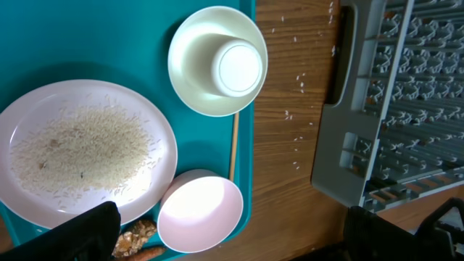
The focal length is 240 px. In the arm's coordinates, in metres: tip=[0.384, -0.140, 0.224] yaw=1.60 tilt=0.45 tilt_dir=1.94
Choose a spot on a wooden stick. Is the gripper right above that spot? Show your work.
Wooden stick: pixel (234, 141)
Going straight down, the gripper lands at: (158, 109)
Error right in the picture ≈ 0.106 m
Error up in the picture ≈ -0.062 m
Picture right, in the arm's axes = (cos(yaw), sin(yaw)) = (cos(1.60), sin(1.60)) = (-0.029, 1.000)
Picture up, in the arm's axes = (-sin(yaw), cos(yaw)) = (-1.000, -0.029)
Move = error right × picture right + error up × picture up = 0.106 × (-0.029, 1.000) + (-0.062) × (-1.000, -0.029) = (0.059, 0.108) m
New position = tip + move = (0.384, -0.140) + (0.059, 0.108) = (0.443, -0.032) m
Distance to move = √(0.059² + 0.108²) = 0.123 m
Lined up (within 0.02 m)? 0.123 ≥ 0.02, so no
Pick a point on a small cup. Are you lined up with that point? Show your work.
Small cup: pixel (222, 64)
Going straight down, the gripper lands at: (158, 109)
Error right in the picture ≈ 0.054 m
Error up in the picture ≈ 0.053 m
Picture right, in the arm's axes = (cos(yaw), sin(yaw)) = (cos(1.60), sin(1.60)) = (-0.029, 1.000)
Picture up, in the arm's axes = (-sin(yaw), cos(yaw)) = (-1.000, -0.029)
Move = error right × picture right + error up × picture up = 0.054 × (-0.029, 1.000) + 0.053 × (-1.000, -0.029) = (-0.055, 0.052) m
New position = tip + move = (0.384, -0.140) + (-0.055, 0.052) = (0.329, -0.088) m
Distance to move = √((-0.055)² + 0.052²) = 0.076 m
Lined up (within 0.02 m)? 0.076 ≥ 0.02, so no
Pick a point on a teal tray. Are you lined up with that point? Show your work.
Teal tray: pixel (75, 39)
Going straight down, the gripper lands at: (158, 109)
Error right in the picture ≈ -0.075 m
Error up in the picture ≈ 0.076 m
Picture right, in the arm's axes = (cos(yaw), sin(yaw)) = (cos(1.60), sin(1.60)) = (-0.029, 1.000)
Picture up, in the arm's axes = (-sin(yaw), cos(yaw)) = (-1.000, -0.029)
Move = error right × picture right + error up × picture up = -0.075 × (-0.029, 1.000) + 0.076 × (-1.000, -0.029) = (-0.074, -0.077) m
New position = tip + move = (0.384, -0.140) + (-0.074, -0.077) = (0.310, -0.217) m
Distance to move = √((-0.074)² + (-0.077)²) = 0.107 m
Lined up (within 0.02 m)? 0.107 ≥ 0.02, so no
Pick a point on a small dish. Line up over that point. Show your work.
Small dish: pixel (218, 26)
Going straight down, the gripper lands at: (158, 109)
Error right in the picture ≈ 0.070 m
Error up in the picture ≈ 0.092 m
Picture right, in the arm's axes = (cos(yaw), sin(yaw)) = (cos(1.60), sin(1.60)) = (-0.029, 1.000)
Picture up, in the arm's axes = (-sin(yaw), cos(yaw)) = (-1.000, -0.029)
Move = error right × picture right + error up × picture up = 0.070 × (-0.029, 1.000) + 0.092 × (-1.000, -0.029) = (-0.094, 0.067) m
New position = tip + move = (0.384, -0.140) + (-0.094, 0.067) = (0.290, -0.073) m
Distance to move = √((-0.094)² + 0.067²) = 0.115 m
Lined up before moving (within 0.02 m)? 0.115 ≥ 0.02, so no
